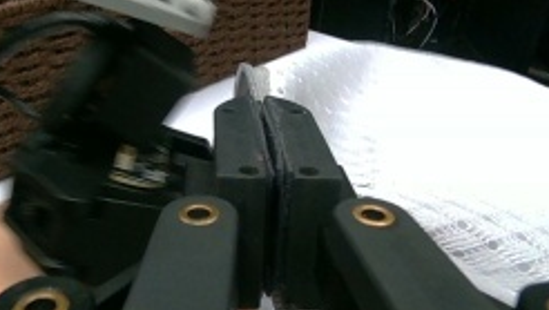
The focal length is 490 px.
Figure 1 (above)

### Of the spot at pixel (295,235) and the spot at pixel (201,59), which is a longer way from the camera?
spot at pixel (201,59)

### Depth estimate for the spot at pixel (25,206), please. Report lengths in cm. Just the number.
13.6

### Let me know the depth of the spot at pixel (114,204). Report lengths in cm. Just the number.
13.3

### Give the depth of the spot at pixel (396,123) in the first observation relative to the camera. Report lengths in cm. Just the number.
41.0

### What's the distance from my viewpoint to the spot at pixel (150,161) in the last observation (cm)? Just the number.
15.3

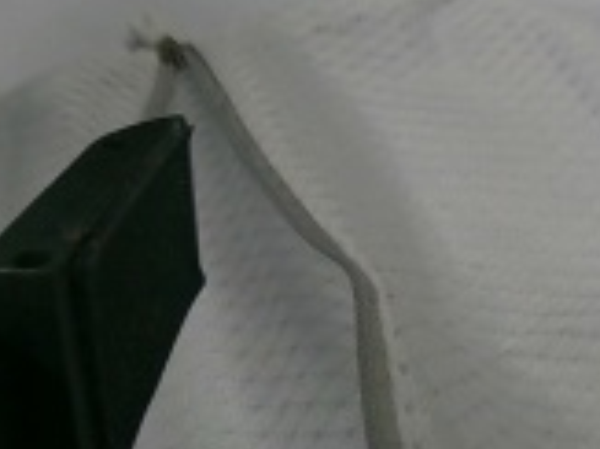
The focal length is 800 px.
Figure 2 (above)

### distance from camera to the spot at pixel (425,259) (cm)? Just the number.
19.4

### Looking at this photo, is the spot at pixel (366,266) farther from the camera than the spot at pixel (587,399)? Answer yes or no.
Yes

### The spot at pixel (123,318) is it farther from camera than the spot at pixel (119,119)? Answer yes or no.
No

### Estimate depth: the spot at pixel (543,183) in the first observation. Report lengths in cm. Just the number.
34.6

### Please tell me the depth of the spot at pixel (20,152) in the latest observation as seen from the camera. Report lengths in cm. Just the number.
23.6

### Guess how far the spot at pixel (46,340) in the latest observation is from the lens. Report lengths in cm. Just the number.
7.2

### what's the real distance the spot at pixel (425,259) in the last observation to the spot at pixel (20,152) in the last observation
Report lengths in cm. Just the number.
12.0

